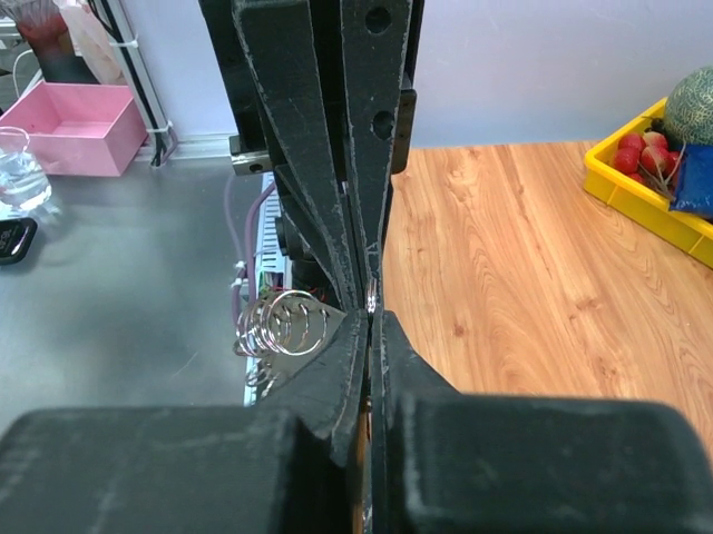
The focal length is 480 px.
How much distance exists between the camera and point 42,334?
0.575m

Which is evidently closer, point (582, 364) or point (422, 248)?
point (582, 364)

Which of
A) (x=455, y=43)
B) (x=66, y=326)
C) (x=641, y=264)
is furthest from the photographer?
(x=455, y=43)

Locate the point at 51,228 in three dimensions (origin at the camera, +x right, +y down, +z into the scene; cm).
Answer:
(-42.9, -5.4, 68.1)

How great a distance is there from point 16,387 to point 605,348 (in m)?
0.666

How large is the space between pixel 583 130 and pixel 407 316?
1.707ft

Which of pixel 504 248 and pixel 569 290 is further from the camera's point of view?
pixel 504 248

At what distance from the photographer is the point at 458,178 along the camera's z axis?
0.731m

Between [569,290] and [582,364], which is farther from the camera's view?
[569,290]

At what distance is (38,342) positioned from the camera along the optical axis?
1.866 ft

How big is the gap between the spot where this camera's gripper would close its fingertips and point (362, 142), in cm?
5.9

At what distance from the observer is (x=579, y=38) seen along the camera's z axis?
702 mm

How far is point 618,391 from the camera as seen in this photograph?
0.523 m

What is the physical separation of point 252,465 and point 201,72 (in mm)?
770

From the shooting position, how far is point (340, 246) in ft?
0.549

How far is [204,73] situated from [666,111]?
26.87 inches

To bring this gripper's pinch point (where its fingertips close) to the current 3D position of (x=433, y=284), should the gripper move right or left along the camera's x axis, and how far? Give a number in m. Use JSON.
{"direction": "right", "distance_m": 0.101}

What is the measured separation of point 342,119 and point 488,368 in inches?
17.32

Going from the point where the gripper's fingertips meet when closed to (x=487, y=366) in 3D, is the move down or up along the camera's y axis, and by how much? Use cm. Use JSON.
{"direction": "down", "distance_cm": 9.6}

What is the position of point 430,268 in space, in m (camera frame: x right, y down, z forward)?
(0.097, 0.002, 0.625)

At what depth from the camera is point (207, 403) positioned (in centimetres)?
51.5

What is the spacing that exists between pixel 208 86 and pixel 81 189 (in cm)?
24.8

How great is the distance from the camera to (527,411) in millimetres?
34

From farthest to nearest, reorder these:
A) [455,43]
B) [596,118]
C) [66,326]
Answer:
[596,118] → [455,43] → [66,326]

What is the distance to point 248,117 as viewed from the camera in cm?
18.3

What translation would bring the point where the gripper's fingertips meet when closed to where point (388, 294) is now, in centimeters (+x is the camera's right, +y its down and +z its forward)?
(4.2, 1.7, 45.2)

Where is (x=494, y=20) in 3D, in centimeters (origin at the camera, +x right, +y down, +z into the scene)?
(19.8, -35.4, 67.5)
